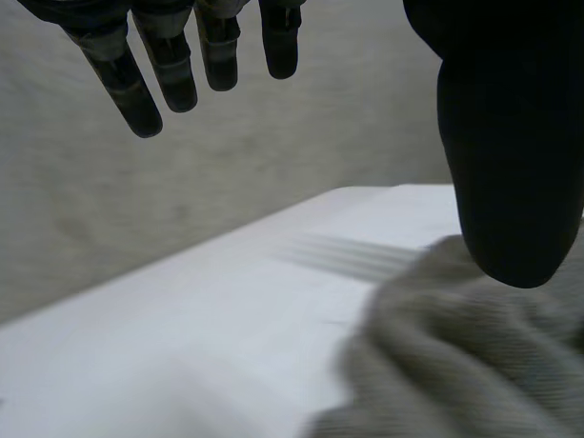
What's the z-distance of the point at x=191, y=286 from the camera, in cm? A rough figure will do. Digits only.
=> 53
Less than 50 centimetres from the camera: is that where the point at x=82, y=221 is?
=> No
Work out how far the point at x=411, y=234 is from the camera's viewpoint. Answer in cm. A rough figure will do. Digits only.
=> 54
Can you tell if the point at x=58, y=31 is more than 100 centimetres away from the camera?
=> No
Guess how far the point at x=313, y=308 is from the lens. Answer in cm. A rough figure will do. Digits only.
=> 39
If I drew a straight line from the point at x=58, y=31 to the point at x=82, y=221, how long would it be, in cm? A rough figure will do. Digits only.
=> 29
